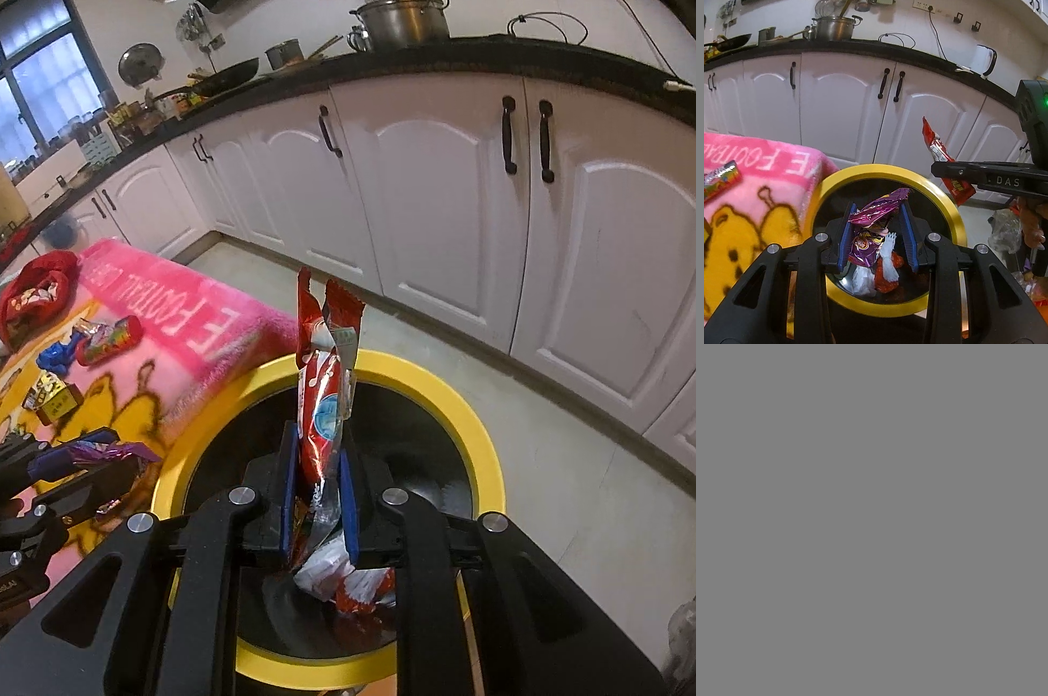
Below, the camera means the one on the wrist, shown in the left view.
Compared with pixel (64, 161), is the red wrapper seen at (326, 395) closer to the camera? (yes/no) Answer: Yes
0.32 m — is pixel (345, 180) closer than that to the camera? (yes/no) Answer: No
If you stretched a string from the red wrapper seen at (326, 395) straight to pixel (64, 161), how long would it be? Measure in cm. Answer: 230.1 cm
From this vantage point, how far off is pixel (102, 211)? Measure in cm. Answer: 115.5 cm
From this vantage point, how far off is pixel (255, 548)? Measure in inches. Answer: 2.4 in
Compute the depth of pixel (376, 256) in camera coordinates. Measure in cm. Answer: 84.0 cm
